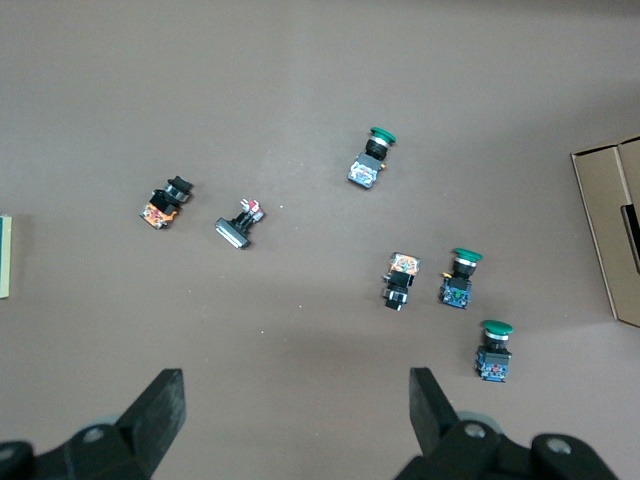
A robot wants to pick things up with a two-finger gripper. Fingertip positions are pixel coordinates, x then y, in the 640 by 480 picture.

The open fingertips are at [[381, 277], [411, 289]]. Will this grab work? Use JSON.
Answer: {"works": true}

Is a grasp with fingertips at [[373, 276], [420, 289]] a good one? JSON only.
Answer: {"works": true}

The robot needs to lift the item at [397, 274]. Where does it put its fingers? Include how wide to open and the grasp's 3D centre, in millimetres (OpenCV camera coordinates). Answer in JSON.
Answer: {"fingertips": [[378, 274], [416, 285]], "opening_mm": 55, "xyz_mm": [106, 54, 542]}

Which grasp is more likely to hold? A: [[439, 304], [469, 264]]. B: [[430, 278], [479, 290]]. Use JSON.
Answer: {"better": "B", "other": "finger_hits_object"}

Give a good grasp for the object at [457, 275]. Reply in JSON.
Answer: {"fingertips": [[438, 271], [475, 282]]}

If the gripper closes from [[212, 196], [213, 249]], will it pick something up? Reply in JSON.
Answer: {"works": false, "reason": "slips"}

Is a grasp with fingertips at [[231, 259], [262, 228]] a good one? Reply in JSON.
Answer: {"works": true}

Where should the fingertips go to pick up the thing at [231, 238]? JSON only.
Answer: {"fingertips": [[223, 241], [269, 207]]}

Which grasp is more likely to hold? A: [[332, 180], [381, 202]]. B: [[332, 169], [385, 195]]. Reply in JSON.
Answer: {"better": "B", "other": "slips"}

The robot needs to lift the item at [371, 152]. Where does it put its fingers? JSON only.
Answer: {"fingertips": [[353, 150], [389, 169]]}

